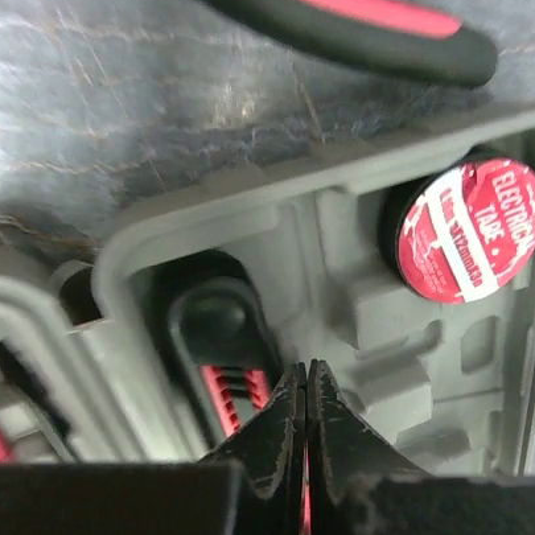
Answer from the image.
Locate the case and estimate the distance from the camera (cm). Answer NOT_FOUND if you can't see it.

[411, 321], 15 centimeters

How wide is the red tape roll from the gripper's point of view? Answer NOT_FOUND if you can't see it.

4 centimeters

